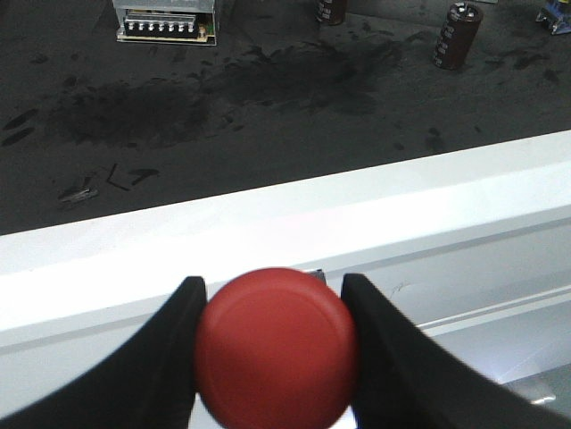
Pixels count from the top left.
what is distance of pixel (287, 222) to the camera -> 275 millimetres.
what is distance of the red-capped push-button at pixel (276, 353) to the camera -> 94 millimetres.
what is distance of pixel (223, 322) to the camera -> 96 millimetres.
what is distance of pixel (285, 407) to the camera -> 91 millimetres.
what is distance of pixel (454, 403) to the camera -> 65 millimetres.
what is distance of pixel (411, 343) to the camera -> 85 millimetres.
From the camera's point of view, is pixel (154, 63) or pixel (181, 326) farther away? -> Pixel (154, 63).
